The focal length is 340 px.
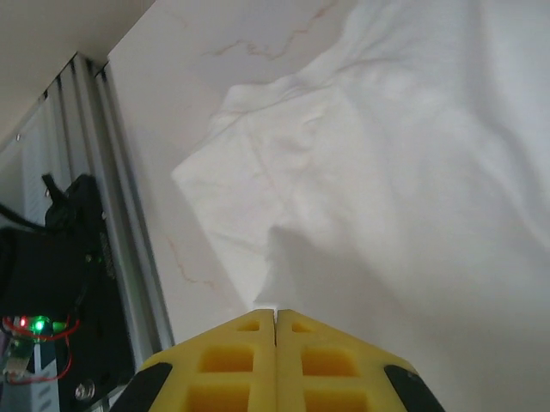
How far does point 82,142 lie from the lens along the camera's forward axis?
1.168ft

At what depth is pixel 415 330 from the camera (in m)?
0.143

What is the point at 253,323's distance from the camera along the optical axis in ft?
0.270

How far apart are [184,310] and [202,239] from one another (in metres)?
0.046

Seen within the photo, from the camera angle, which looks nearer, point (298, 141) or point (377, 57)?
point (377, 57)

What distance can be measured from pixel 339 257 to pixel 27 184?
401 mm

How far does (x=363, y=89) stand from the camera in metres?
0.165

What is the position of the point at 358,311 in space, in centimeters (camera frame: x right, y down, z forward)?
(4.0, 4.9, 15.8)

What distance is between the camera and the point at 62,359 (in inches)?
10.15

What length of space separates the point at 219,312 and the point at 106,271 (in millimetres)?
117

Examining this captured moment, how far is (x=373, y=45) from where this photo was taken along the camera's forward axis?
16.9 cm

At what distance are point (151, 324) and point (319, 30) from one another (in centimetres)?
23.2

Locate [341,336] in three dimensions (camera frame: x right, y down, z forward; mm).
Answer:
(15, 29, 75)

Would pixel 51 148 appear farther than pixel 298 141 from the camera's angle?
Yes

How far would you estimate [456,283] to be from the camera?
138 mm

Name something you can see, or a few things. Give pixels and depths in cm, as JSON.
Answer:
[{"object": "inside-out t-shirt", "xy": [412, 172], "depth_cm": 15.1}]

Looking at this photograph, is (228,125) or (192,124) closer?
(228,125)

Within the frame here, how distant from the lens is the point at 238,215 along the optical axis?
207mm
